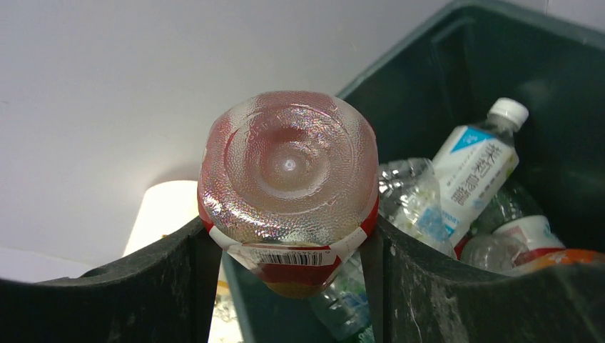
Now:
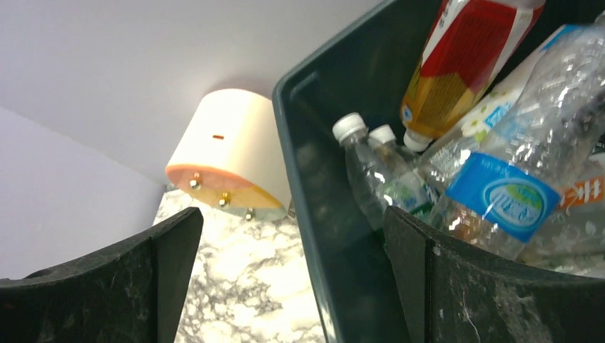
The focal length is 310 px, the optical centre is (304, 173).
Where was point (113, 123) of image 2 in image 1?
[47, 227]
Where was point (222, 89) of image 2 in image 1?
[164, 182]
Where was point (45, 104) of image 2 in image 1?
out of view
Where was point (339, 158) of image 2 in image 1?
hidden
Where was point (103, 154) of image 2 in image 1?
[40, 257]
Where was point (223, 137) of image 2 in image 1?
hidden
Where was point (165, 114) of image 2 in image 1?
[106, 211]
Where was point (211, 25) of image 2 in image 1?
[143, 130]
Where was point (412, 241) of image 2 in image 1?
on the gripper
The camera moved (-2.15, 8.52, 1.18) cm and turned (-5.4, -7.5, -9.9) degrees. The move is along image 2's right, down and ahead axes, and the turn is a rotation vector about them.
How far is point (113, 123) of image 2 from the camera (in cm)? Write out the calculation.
Same point in image 1: (47, 227)
Lens distortion: small
Without the rotation = (47, 227) rotated by (5.4, 7.5, 9.9) degrees = (108, 157)
Shift in y = 157 − 123 = 34 px
Pixels from centre = 157 − 173 = -16 px
Depth = (focal length × move down − pixels from centre × move ahead) ÷ shift = (310 × 8.52 − (-16) × 1.18) ÷ 34 = (2641.2 − (-18.88)) ÷ 34 = 2660.08 ÷ 34 = 78.2 cm
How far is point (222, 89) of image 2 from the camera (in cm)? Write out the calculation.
Same point in image 1: (164, 182)
Lens distortion: small
Without the rotation = (164, 182) rotated by (5.4, 7.5, 9.9) degrees = (213, 133)
Shift in y = 133 − 89 = 44 px
Pixels from centre = 133 − 173 = -40 px
Depth = (focal length × move down − pixels from centre × move ahead) ÷ shift = (310 × 8.52 − (-40) × 1.18) ÷ 44 = (2641.2 − (-47.2)) ÷ 44 = 2688.4 ÷ 44 = 61.1 cm
